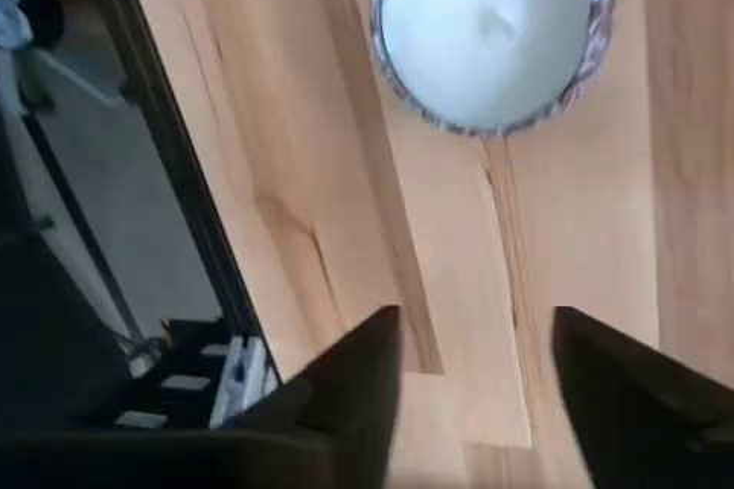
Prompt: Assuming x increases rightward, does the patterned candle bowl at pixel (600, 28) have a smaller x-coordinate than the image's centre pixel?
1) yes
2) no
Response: 2)

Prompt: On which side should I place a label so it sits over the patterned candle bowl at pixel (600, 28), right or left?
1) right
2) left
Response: 1)

